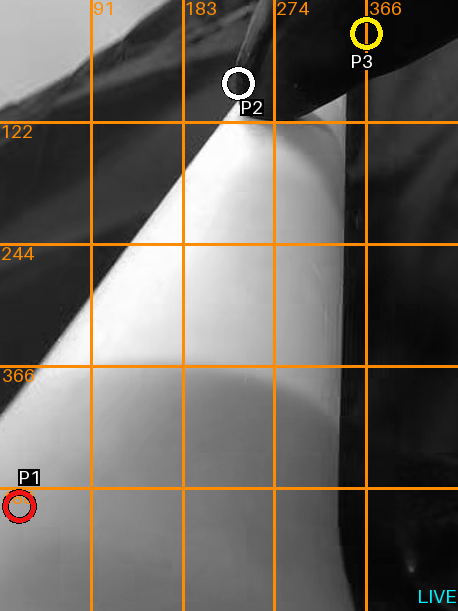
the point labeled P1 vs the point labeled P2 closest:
The point labeled P1
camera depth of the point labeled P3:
7 cm
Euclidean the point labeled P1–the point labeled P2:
8 cm
